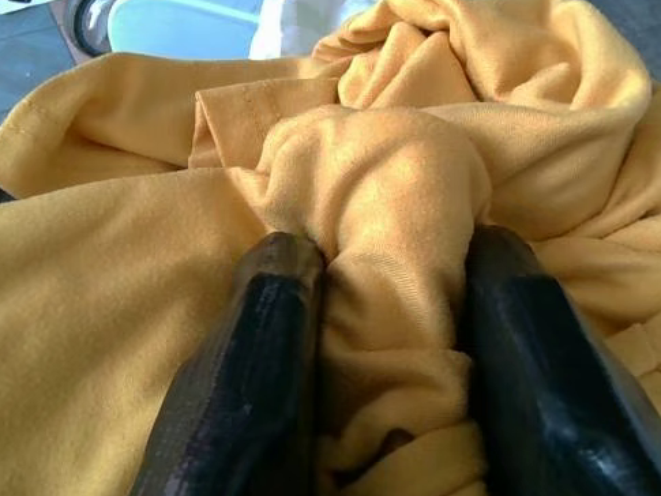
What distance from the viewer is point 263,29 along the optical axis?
215 millimetres

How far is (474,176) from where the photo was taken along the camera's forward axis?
3.57 inches

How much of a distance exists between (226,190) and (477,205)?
46 millimetres

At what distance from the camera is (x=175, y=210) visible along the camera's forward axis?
0.331 feet

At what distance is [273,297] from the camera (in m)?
0.069

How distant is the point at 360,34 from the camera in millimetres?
133

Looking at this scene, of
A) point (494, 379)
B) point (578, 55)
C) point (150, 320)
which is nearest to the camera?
point (494, 379)

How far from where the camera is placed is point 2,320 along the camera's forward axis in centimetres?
8.5

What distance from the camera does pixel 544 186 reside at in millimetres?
103

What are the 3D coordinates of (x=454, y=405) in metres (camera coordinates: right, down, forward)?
(0.015, 0.019, 0.070)

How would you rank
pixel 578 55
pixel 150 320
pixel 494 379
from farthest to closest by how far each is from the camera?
pixel 578 55
pixel 150 320
pixel 494 379

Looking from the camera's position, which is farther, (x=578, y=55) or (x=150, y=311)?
(x=578, y=55)

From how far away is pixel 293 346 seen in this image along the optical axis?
0.209 feet

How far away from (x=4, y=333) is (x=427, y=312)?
62 mm

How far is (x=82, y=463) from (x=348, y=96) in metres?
0.088

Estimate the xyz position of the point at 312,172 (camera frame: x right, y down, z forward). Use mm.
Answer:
(-3, -13, 93)

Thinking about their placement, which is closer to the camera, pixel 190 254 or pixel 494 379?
pixel 494 379

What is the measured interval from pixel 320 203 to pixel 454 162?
0.022 meters

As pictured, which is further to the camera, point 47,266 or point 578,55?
point 578,55

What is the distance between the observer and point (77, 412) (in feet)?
0.267

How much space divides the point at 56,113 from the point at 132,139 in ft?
0.071

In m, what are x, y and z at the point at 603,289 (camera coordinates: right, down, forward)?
(0.051, 0.008, 0.103)

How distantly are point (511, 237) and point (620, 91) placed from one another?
0.043 meters
